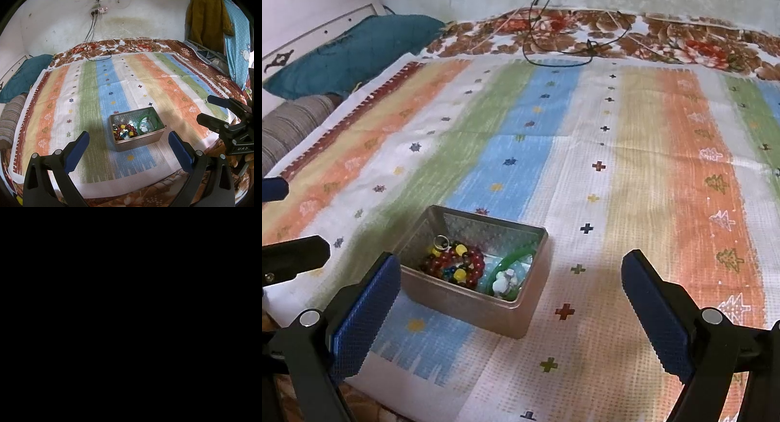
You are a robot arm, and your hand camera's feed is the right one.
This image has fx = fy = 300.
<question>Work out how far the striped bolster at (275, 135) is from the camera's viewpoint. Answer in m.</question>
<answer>about 0.572 metres</answer>
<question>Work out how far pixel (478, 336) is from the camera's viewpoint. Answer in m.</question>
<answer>about 0.277 metres</answer>
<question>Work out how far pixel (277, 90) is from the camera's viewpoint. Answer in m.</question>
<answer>about 0.723 metres</answer>
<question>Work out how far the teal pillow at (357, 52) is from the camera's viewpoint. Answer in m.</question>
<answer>about 0.780 metres</answer>
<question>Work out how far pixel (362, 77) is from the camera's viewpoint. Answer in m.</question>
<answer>about 0.775 metres</answer>
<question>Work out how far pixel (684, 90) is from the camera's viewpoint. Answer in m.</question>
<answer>about 0.580 metres</answer>
